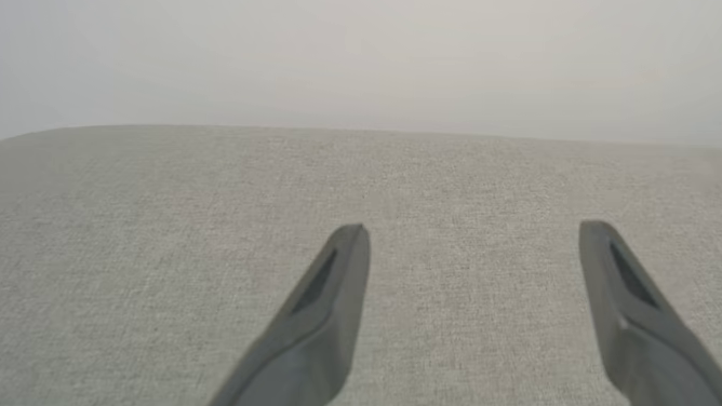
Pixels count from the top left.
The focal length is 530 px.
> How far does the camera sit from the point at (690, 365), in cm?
6.5
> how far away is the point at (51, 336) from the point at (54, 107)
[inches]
18.4
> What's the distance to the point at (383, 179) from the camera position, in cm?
38.1
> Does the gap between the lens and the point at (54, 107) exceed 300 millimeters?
Yep.
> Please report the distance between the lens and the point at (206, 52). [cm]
61.9
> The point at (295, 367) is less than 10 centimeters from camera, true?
Yep.
